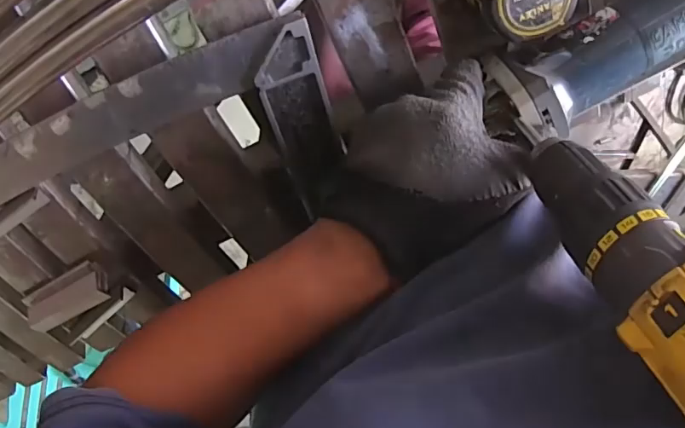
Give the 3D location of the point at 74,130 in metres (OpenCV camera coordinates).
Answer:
(-0.193, -0.052, 0.332)

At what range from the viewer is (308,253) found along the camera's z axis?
1.051 ft

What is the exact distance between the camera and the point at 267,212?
437 mm

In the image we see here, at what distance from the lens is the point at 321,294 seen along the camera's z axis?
0.997 ft

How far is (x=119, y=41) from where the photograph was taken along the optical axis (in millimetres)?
310

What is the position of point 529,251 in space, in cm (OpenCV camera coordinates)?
(10.7, 2.3, 29.0)

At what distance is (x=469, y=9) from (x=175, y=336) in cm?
29.2

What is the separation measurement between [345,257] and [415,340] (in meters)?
0.069

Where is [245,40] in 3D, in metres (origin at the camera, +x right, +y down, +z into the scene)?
(-0.067, -0.109, 0.325)

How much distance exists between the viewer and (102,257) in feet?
1.427

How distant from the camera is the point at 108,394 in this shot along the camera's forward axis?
0.284 meters

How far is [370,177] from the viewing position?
31.6cm

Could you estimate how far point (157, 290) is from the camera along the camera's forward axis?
48.6 cm

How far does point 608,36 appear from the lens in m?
0.324
